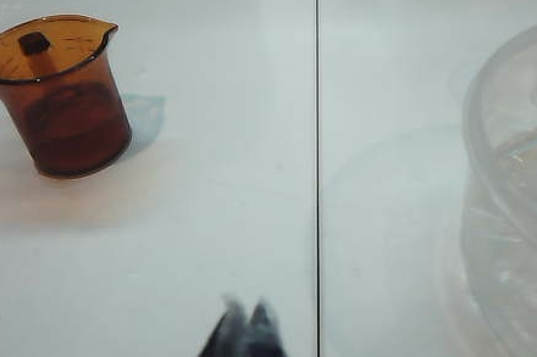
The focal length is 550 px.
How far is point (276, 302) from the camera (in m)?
0.22
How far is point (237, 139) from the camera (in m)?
0.29
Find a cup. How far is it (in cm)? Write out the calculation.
Position in the image: (56, 102)
Edge pixels: (35, 19), (56, 178)
Apparent size = √((56 − 35)² + (178 − 19)²) = 160 px
Real size ≈ 8.0 cm
Distance from the camera = focal length × real size / apparent size = 550 × 8.0 / 160 = 27.5 cm
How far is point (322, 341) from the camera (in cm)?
20.5
